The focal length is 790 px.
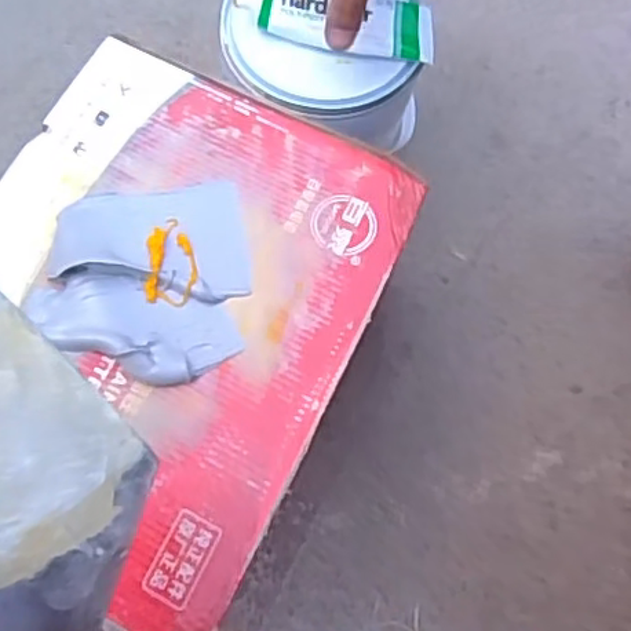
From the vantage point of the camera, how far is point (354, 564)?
2.033ft

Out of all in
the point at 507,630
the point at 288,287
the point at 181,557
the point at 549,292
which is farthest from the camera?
the point at 549,292

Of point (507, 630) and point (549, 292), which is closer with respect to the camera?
point (507, 630)

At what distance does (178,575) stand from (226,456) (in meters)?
0.065

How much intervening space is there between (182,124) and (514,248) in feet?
1.101

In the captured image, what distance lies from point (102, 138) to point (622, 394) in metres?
0.462

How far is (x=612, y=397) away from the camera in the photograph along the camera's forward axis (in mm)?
682

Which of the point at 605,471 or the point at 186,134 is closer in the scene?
the point at 186,134

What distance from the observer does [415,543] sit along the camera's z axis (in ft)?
2.067

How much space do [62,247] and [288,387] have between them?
0.162 metres

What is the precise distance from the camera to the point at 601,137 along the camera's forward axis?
0.759 metres

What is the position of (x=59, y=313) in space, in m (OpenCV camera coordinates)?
(-0.153, -0.002, 0.463)

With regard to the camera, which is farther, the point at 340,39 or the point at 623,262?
the point at 623,262

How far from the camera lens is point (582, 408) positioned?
2.225 feet

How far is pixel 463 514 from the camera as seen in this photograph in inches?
25.20

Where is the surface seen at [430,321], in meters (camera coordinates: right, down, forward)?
(0.095, 0.002, 0.682)

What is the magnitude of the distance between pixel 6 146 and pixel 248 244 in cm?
33.4

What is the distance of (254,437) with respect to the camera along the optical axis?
459 mm

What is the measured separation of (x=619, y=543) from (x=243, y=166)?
406 mm

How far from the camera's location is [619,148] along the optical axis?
757 millimetres

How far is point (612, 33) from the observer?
30.83 inches

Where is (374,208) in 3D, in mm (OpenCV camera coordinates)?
(37, -69, 505)

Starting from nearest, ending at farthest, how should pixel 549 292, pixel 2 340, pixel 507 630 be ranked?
pixel 2 340 < pixel 507 630 < pixel 549 292
